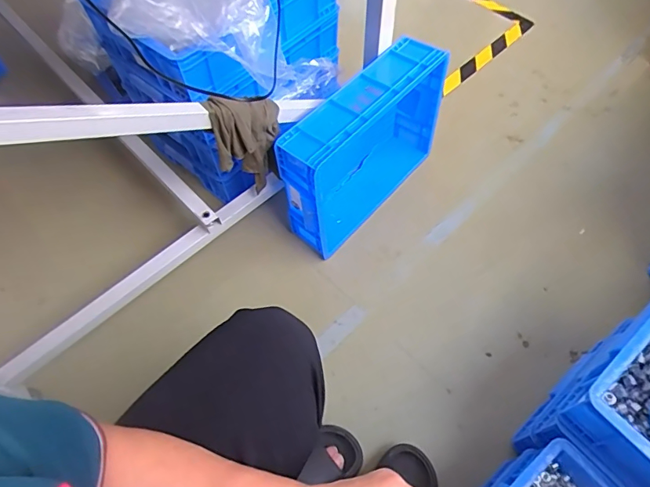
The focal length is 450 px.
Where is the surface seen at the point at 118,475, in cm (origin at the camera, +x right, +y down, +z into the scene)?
(-16.3, 18.4, 35.8)

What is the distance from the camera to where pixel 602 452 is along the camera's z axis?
23.15 inches

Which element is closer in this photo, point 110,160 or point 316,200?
point 316,200

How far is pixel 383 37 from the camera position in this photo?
863 mm

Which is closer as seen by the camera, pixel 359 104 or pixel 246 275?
pixel 359 104

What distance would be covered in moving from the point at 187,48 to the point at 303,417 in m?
0.594

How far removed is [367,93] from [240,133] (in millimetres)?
259

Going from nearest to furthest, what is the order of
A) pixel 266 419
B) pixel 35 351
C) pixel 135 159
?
pixel 266 419 < pixel 35 351 < pixel 135 159

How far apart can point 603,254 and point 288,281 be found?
2.269ft

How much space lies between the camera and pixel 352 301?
96.6 cm

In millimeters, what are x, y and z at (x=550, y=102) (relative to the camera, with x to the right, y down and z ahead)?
(600, -375, 1205)

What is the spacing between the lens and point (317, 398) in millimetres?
495

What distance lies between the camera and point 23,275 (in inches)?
38.85

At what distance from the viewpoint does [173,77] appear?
818mm

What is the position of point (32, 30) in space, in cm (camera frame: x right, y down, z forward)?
(-88.8, -64.7, 137.0)

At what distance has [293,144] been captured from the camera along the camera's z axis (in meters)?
0.800

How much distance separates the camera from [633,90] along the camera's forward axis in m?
1.250

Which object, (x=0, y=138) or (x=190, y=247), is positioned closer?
(x=0, y=138)

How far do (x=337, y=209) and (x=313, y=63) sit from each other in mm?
315

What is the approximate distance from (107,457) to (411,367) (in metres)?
0.613

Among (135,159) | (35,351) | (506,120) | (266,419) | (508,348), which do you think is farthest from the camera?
(506,120)

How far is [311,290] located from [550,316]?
49.1 centimetres

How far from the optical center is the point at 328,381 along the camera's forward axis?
33.33 inches
